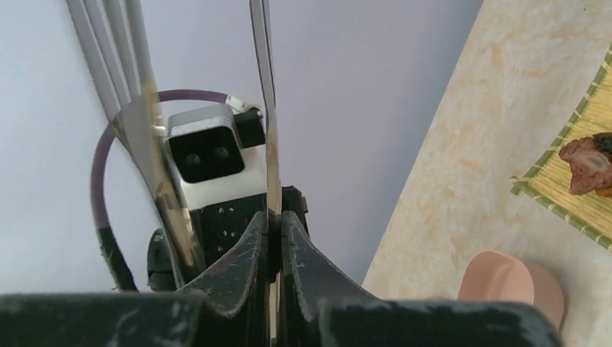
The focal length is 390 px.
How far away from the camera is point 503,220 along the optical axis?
484 millimetres

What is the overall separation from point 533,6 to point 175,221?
1.872ft

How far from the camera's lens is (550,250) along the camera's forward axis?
413 mm

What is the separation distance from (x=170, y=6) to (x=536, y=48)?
563 millimetres

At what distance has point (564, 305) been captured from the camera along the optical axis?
376 millimetres

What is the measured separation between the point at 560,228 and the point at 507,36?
0.310 meters

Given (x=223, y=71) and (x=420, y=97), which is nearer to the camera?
(x=223, y=71)

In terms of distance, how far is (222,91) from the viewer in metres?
0.693

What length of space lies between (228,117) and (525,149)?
1.340 ft

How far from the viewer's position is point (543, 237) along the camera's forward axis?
0.425 meters

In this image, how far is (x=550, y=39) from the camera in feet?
1.624

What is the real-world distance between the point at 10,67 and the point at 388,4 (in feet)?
2.192

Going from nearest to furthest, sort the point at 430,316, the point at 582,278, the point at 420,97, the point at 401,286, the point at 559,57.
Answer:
1. the point at 430,316
2. the point at 582,278
3. the point at 559,57
4. the point at 401,286
5. the point at 420,97

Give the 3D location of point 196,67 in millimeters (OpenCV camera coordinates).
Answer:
(-197, -190, 673)

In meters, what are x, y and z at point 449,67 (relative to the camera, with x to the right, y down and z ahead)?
(0.274, -0.204, 0.741)

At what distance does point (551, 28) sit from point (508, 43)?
75 millimetres

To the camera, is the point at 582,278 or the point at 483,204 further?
the point at 483,204

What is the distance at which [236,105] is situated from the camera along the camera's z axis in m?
0.234

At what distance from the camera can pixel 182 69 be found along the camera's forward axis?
0.671 metres

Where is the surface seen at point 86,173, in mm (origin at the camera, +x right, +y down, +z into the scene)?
(-411, -1, 698)

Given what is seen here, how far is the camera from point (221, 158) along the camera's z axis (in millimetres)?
236

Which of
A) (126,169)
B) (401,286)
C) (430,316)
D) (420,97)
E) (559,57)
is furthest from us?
(420,97)

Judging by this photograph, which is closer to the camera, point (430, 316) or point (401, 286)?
point (430, 316)
